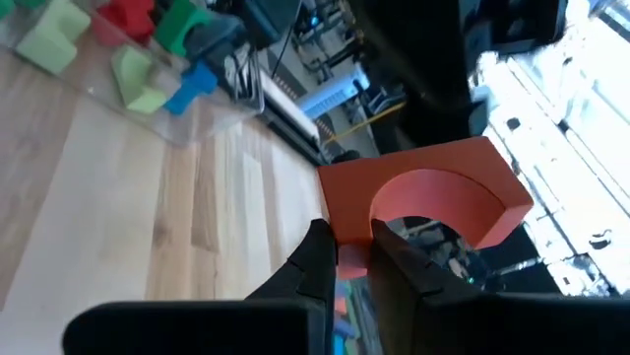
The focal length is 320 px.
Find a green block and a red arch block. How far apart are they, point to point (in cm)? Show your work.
Green block: pixel (143, 98), depth ≈ 32.8 cm
Red arch block: pixel (449, 182), depth ≈ 10.5 cm
Difference in the image plane ≈ 24.2 cm
Depth difference = 32.8 − 10.5 = 22.3 cm
Straight-line distance = √(difference in the image plane² + depth difference²) = √(24.2² + 22.3²) = 32.9 cm
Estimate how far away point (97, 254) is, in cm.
24.4
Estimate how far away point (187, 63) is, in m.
0.372
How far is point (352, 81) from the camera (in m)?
2.056
